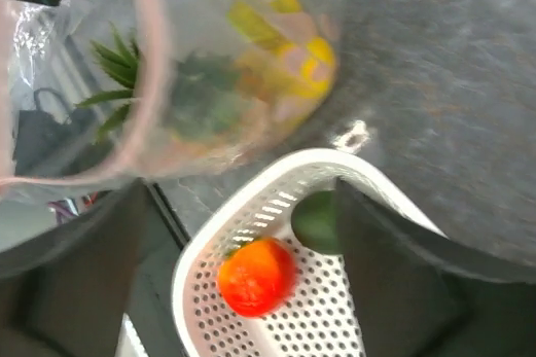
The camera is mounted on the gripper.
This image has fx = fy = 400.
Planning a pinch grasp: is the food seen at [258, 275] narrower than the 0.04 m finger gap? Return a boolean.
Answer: false
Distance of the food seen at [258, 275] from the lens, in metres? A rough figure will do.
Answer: Approximately 0.36 m.
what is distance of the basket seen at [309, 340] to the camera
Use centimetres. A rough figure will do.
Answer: Looks like 40 cm.
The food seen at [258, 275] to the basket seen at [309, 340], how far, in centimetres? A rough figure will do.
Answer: Roughly 10 cm.
